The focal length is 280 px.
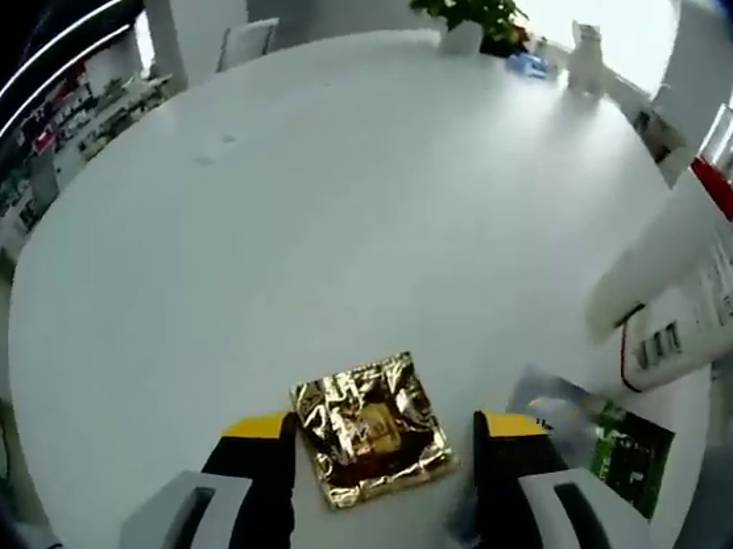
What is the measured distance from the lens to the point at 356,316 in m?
0.146

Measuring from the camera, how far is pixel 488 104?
33.0 cm

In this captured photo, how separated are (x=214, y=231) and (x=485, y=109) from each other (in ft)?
1.192

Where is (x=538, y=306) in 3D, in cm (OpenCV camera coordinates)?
(10.4, 1.7, 14.5)

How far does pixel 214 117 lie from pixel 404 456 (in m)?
0.475

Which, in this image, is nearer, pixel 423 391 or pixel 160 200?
pixel 423 391

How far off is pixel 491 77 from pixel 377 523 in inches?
27.93

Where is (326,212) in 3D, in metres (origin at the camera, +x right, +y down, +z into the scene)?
(-0.028, -0.044, 0.192)

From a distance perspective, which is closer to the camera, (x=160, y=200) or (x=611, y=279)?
(x=611, y=279)

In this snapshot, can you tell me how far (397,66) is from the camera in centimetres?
44.9

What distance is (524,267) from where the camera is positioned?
16.1 cm

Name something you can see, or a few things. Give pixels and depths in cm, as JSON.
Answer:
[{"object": "white table", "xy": [321, 235], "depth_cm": 18.0}, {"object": "crinkled gold foil square sachet", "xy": [371, 428], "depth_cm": 10.9}]

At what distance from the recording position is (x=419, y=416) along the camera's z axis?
110 mm

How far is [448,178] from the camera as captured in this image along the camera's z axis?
0.213 meters

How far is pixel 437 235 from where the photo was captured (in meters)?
0.177

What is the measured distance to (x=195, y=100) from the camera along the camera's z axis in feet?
1.420

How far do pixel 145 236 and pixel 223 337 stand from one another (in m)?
0.151

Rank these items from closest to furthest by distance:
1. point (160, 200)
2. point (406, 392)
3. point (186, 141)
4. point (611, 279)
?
point (406, 392)
point (611, 279)
point (160, 200)
point (186, 141)
